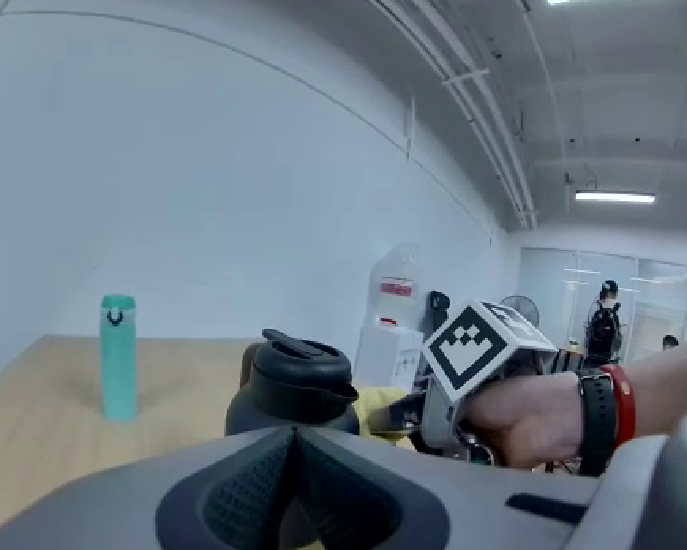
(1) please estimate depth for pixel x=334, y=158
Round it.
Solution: 56 in
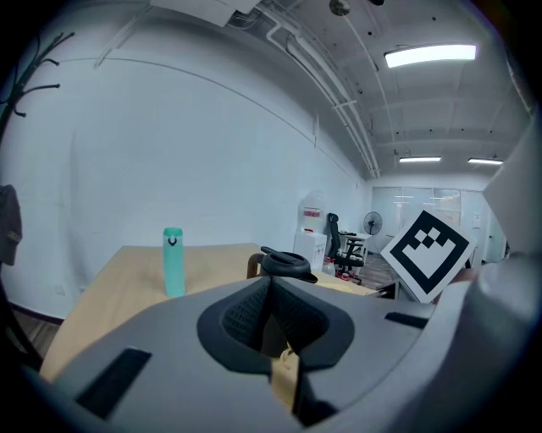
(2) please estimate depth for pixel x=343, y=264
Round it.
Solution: 72 in
